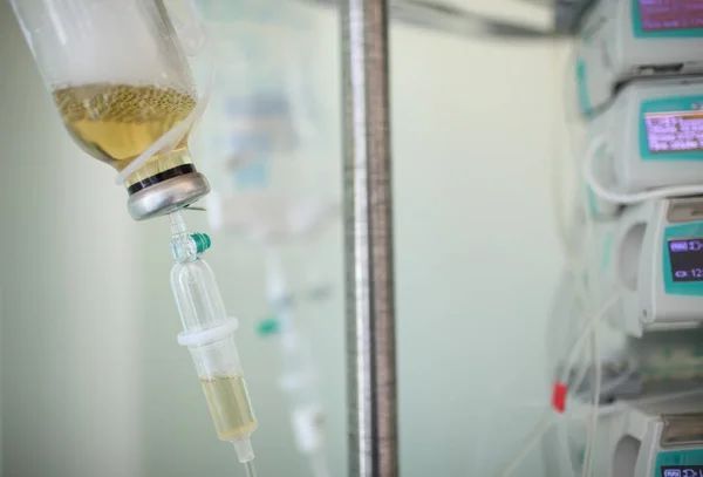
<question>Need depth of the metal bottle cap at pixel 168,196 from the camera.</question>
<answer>Approximately 13.9 inches.</answer>
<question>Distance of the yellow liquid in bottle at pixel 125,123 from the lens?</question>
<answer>14.0 inches.</answer>
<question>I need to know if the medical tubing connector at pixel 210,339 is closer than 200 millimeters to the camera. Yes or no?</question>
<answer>No</answer>
